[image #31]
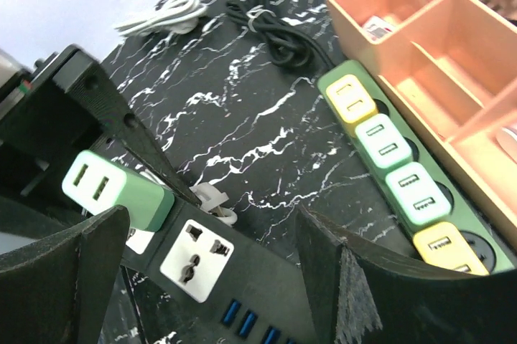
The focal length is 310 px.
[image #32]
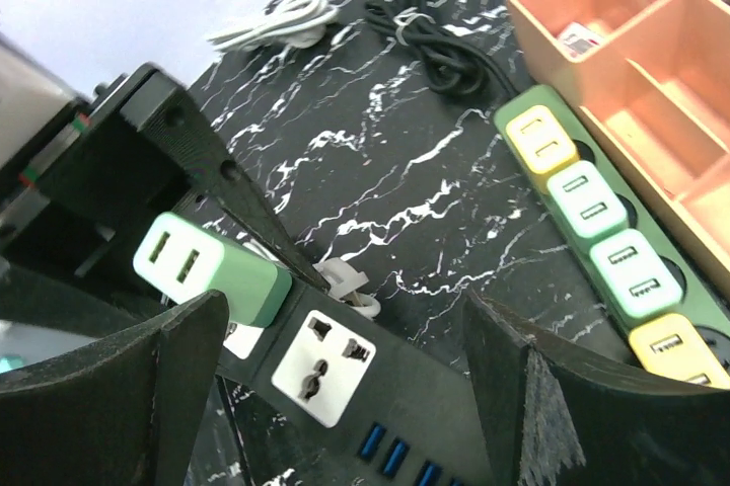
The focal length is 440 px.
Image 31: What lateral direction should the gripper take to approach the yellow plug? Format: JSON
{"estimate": "right"}
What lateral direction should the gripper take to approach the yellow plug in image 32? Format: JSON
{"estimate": "right"}
